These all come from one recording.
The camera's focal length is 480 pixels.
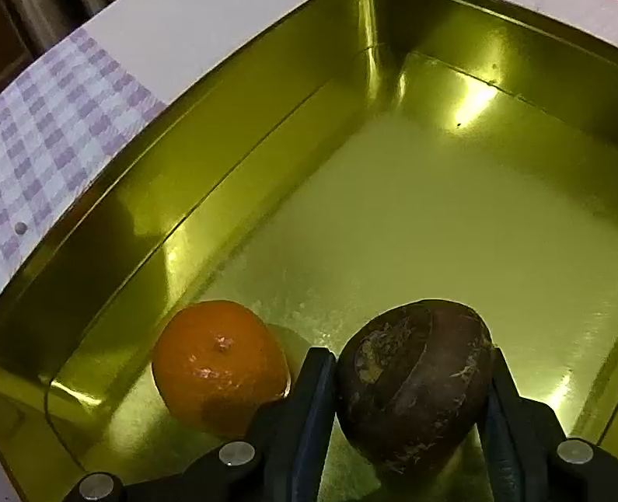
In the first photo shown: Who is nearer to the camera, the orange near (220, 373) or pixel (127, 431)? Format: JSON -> {"estimate": "orange near (220, 373)"}
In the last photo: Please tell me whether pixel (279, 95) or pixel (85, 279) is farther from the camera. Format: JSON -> {"estimate": "pixel (279, 95)"}
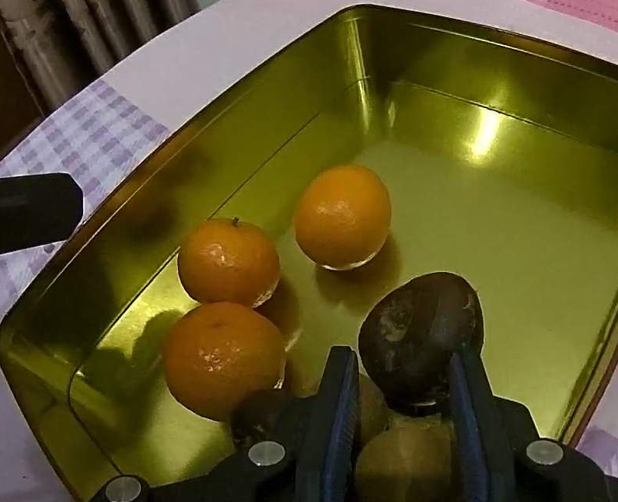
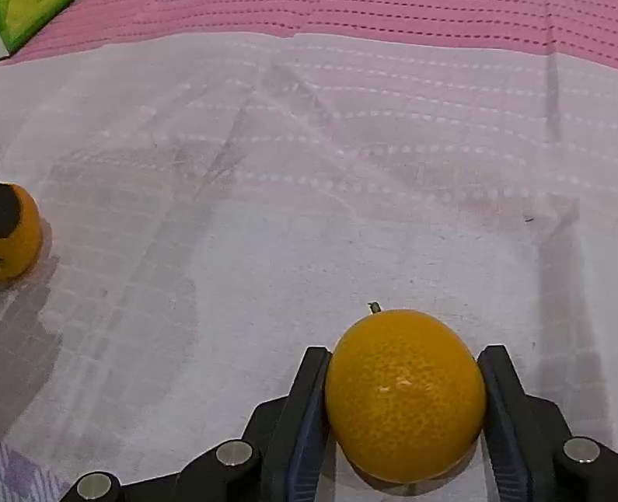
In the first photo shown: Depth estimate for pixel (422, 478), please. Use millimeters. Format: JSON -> {"estimate_mm": 131}
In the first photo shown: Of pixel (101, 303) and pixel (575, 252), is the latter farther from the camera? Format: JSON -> {"estimate": false}
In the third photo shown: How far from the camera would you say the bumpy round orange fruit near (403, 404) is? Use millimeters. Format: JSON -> {"estimate_mm": 90}
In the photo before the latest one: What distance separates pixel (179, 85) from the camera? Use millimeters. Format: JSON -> {"estimate_mm": 311}
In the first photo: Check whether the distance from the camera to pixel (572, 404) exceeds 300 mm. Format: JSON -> {"estimate": false}
